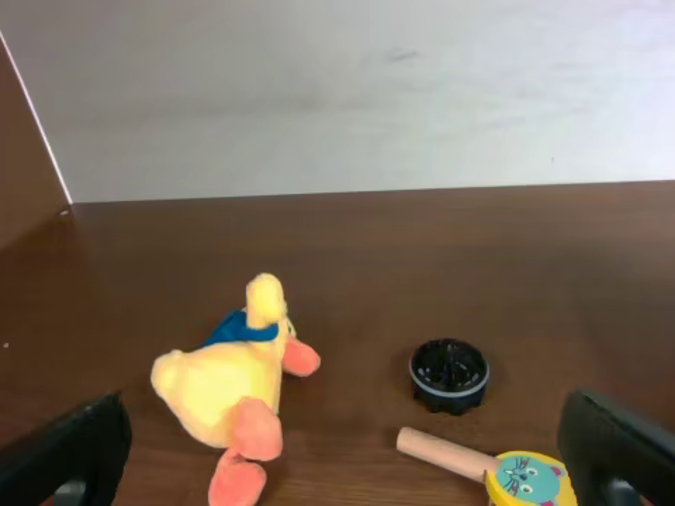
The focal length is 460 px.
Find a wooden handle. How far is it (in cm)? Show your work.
Location: (463, 461)
Edge pixels: (398, 438), (494, 472)
Span in the image = √((494 − 398)² + (472 − 438)²) = 102 px
True span ≈ 5.7 cm
Distance from the camera = focal length × true span ÷ span in the image = 460 × 5.7 ÷ 102 = 25.7 cm
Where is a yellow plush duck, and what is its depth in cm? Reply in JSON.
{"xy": [215, 384], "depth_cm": 26.6}
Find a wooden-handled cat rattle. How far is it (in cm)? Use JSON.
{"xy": [522, 477], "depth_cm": 23.8}
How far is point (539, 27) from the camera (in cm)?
50.4
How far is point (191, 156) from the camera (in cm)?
64.5
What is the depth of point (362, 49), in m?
0.54
